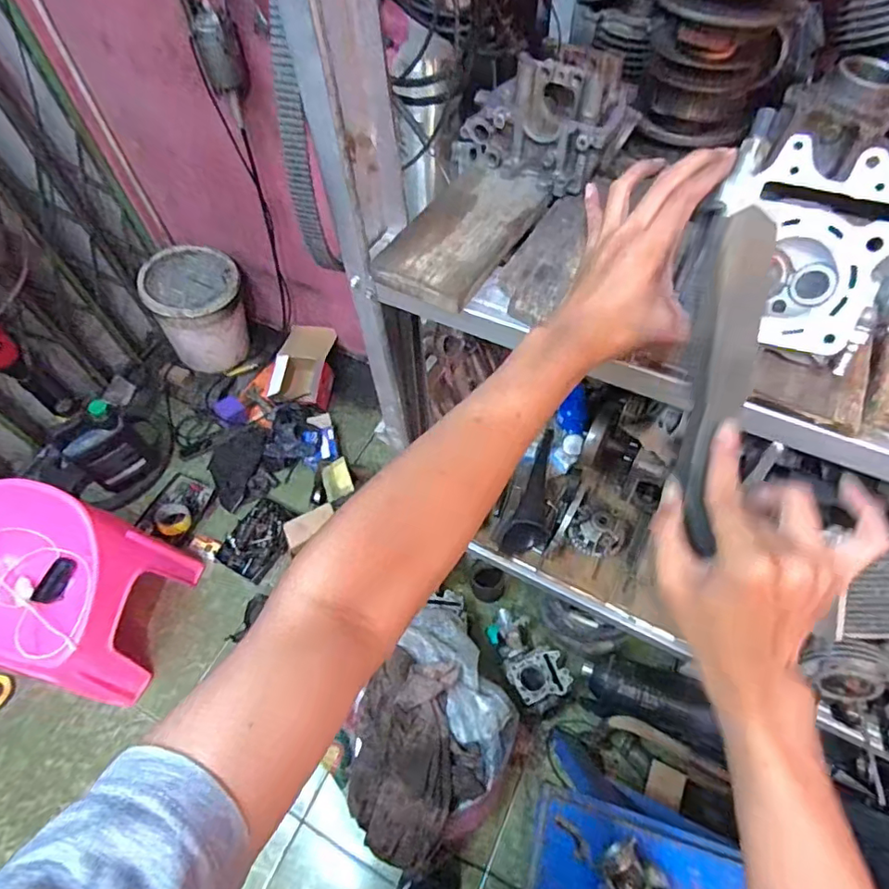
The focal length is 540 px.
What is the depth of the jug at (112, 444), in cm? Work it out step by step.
Opposite edges: (69, 428), (144, 478)
Real span parallel to the image plane ≈ 25.8 cm
Span in pixels = √((144 - 69)² + (478 - 428)²) = 90 px
Distance from the camera = focal length · real span / span in pixels = 540 · 25.8 / 90 = 154.8 cm
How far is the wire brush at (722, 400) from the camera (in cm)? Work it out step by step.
Opposite edges: (755, 206), (689, 544)
Real span parallel to the image plane ≈ 20.8 cm
Span in pixels = √((755 - 689)² + (544 - 206)²) = 344 px
Distance from the camera = focal length · real span / span in pixels = 540 · 20.8 / 344 = 32.7 cm
